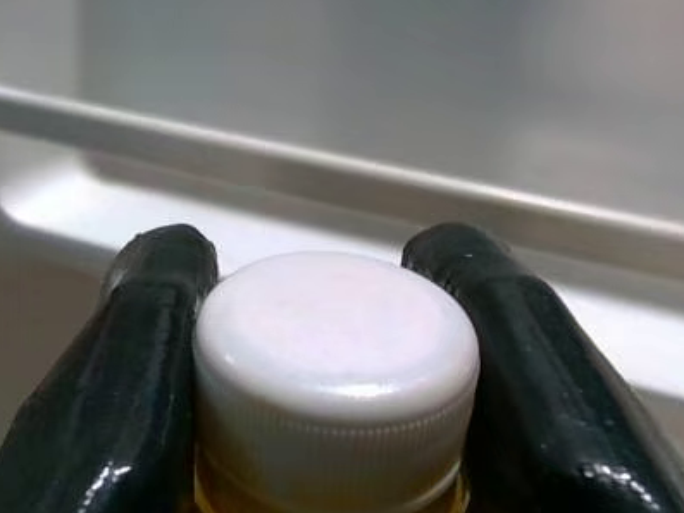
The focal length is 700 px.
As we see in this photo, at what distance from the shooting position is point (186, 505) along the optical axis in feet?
0.21

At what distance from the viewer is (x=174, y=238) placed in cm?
8.4

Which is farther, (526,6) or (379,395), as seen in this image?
(526,6)

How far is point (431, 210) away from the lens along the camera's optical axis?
18.1 centimetres

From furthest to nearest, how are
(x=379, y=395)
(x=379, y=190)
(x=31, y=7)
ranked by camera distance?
(x=31, y=7), (x=379, y=190), (x=379, y=395)

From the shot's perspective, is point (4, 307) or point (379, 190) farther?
point (4, 307)

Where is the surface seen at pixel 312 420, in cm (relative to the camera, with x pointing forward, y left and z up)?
(6.2, 0.3, -1.4)

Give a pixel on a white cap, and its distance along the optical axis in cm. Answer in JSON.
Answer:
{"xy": [335, 348], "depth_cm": 6.7}

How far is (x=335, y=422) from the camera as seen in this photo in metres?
0.06

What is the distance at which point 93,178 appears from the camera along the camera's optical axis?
0.755 ft

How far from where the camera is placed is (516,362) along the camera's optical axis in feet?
0.22

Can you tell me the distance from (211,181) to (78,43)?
0.09 m

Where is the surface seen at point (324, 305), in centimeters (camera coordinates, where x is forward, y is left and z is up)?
(7.2, 0.2, -0.5)

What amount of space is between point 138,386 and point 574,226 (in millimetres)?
134

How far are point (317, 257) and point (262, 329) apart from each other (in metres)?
0.01

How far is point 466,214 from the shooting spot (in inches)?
7.07

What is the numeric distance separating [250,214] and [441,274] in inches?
5.07

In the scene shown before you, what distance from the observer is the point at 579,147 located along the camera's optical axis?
8.13 inches
